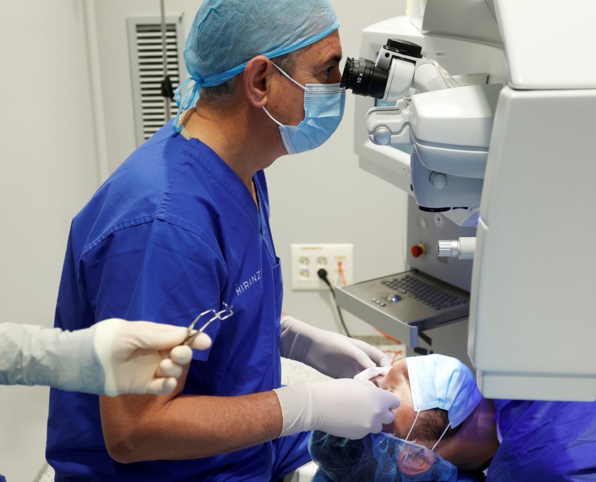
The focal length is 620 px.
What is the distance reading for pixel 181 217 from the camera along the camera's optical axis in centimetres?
100

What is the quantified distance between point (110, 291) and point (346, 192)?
144 cm

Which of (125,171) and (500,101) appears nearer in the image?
(500,101)

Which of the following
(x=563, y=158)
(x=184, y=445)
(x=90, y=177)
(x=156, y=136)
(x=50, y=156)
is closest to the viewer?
(x=563, y=158)

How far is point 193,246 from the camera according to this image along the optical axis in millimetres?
990

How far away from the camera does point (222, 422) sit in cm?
102

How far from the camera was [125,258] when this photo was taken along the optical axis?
968 millimetres

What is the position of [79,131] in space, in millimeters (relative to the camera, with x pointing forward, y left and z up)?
(2082, 731, 364)

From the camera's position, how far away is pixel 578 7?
2.17 feet

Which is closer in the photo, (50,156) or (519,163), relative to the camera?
(519,163)

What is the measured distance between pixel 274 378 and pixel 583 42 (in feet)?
2.84

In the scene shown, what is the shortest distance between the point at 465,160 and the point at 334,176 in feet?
5.07

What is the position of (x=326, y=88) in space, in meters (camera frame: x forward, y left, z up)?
(1.17, -0.05, 0.29)

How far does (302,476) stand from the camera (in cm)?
130

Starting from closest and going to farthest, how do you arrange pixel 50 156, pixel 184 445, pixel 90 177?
pixel 184 445 → pixel 50 156 → pixel 90 177

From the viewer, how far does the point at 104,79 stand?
7.30ft

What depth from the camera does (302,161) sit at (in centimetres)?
227

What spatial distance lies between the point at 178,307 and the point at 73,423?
14.3 inches

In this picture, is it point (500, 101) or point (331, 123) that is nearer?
point (500, 101)

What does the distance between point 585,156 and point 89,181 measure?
1879mm

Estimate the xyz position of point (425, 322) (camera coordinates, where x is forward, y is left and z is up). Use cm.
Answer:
(155, -32, -20)

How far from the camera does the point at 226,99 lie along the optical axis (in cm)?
115

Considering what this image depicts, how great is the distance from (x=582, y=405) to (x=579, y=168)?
22.6 inches
